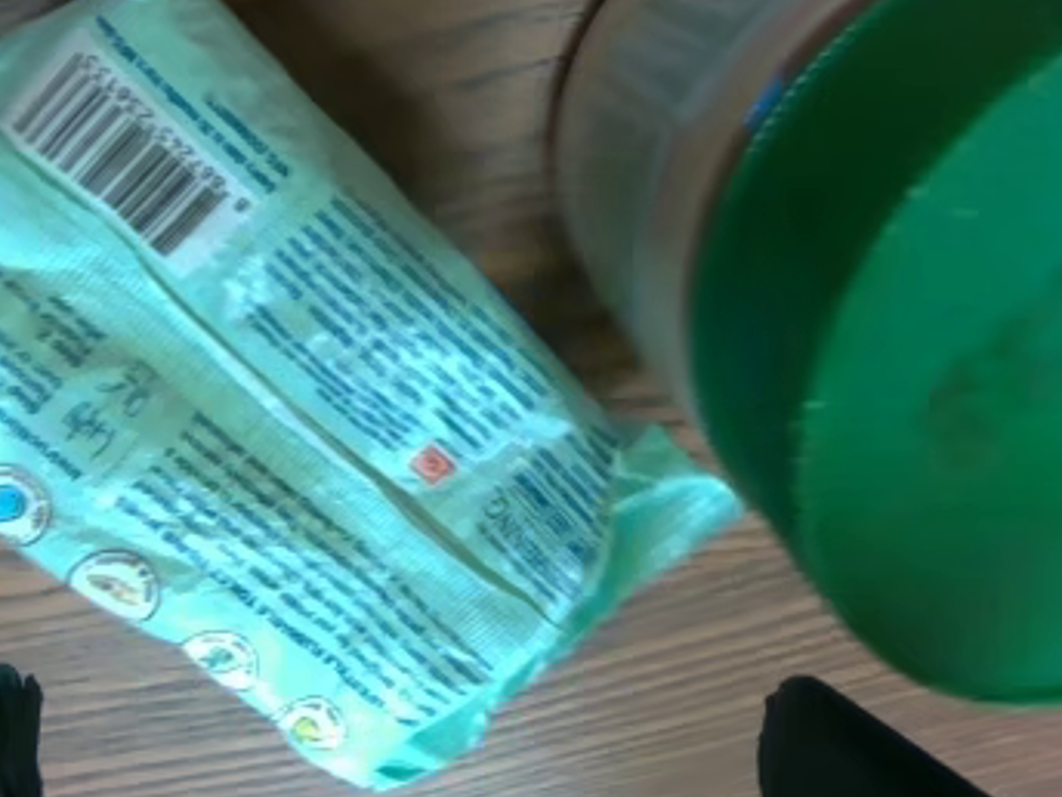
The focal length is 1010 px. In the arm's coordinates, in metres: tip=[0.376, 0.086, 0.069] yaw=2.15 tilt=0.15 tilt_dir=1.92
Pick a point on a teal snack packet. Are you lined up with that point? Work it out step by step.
Teal snack packet: at (208, 393)
Going straight down, the gripper lands at: (378, 465)
Gap right in the image ~ -0.022 m
Gap up in the image ~ 0.011 m
Image right, in the arm's axes = (cos(yaw), sin(yaw)) = (cos(2.15), sin(2.15)) = (-0.547, 0.837)
Image up, in the arm's axes = (-sin(yaw), cos(yaw)) = (-0.837, -0.547)
Move = gap right * image right + gap up * image up = -0.022 * (-0.547, 0.837) + 0.011 * (-0.837, -0.547) = (0.003, -0.024) m
New position = tip + move = (0.376, 0.086) + (0.003, -0.024) = (0.379, 0.062) m
Length of the move = sqrt(0.003**2 + (-0.024)**2) = 0.024 m
Lined up (within 0.02 m)? 0.024 >= 0.02, so no
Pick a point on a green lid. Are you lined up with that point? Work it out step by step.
Green lid: at (1057, 301)
Going straight down, the gripper lands at: (378, 465)
Gap right in the image ~ 0.044 m
Gap up in the image ~ 0.045 m
Image right, in the arm's axes = (cos(yaw), sin(yaw)) = (cos(2.15), sin(2.15)) = (-0.547, 0.837)
Image up, in the arm's axes = (-sin(yaw), cos(yaw)) = (-0.837, -0.547)
Move = gap right * image right + gap up * image up = 0.044 * (-0.547, 0.837) + 0.045 * (-0.837, -0.547) = (-0.062, 0.012) m
New position = tip + move = (0.376, 0.086) + (-0.062, 0.012) = (0.314, 0.098) m
Length of the move = sqrt((-0.062)**2 + 0.012**2) = 0.063 m
Lined up (within 0.02 m)? 0.063 >= 0.02, so no
